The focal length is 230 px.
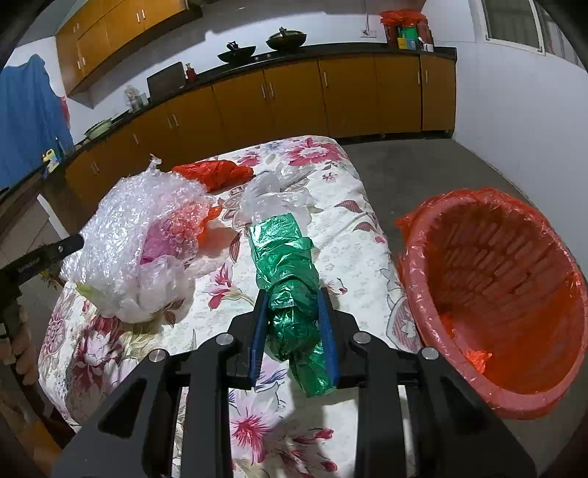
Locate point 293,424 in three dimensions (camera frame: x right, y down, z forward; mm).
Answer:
(0, 122, 111)

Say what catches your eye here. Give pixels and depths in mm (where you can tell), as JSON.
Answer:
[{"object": "floral cloth", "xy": [349, 235], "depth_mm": 225}, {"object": "red-lined bin", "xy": [514, 294]}]

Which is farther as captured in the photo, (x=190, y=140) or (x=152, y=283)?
(x=190, y=140)

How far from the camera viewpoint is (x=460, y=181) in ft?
3.551

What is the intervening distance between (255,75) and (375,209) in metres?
1.201

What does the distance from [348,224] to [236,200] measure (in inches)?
6.83

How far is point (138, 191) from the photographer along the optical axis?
21.4 centimetres

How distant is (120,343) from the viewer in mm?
174

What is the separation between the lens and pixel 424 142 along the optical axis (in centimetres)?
152.5

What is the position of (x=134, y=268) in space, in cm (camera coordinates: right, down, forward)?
(-14.6, 2.7, 17.1)

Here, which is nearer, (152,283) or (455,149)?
(152,283)

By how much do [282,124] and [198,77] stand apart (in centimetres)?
105.3

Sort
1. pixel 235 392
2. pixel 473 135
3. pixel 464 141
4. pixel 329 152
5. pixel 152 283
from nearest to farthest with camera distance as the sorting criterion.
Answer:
pixel 235 392 < pixel 152 283 < pixel 329 152 < pixel 473 135 < pixel 464 141

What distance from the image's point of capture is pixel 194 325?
0.600 ft

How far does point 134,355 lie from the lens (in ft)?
0.536

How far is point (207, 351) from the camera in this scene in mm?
69

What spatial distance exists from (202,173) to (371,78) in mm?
1571

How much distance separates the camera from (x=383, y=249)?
0.208 m
